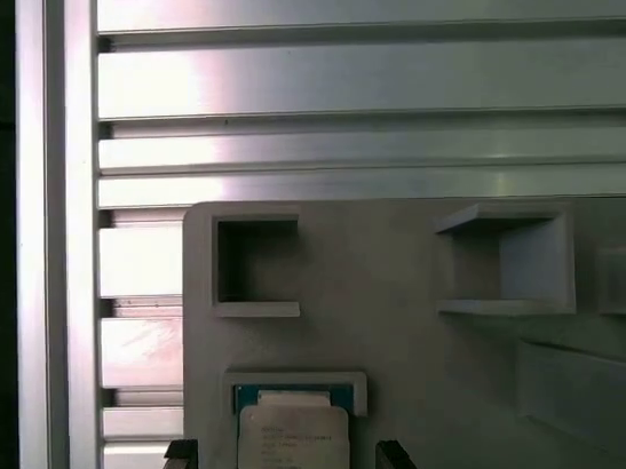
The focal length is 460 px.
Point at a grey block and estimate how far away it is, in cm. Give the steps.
Position in the image: (508, 251)
Opposite edges: (440, 260), (572, 256)
Apparent size = sqrt((572 - 440)**2 + (260 - 256)**2) = 132 px
Physical size ~ 5.0 cm
Depth = focal length * physical size / apparent size = 460 * 5.0 / 132 = 17.4 cm
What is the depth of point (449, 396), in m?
0.19
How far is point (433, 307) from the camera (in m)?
0.19
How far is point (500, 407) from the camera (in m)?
0.19
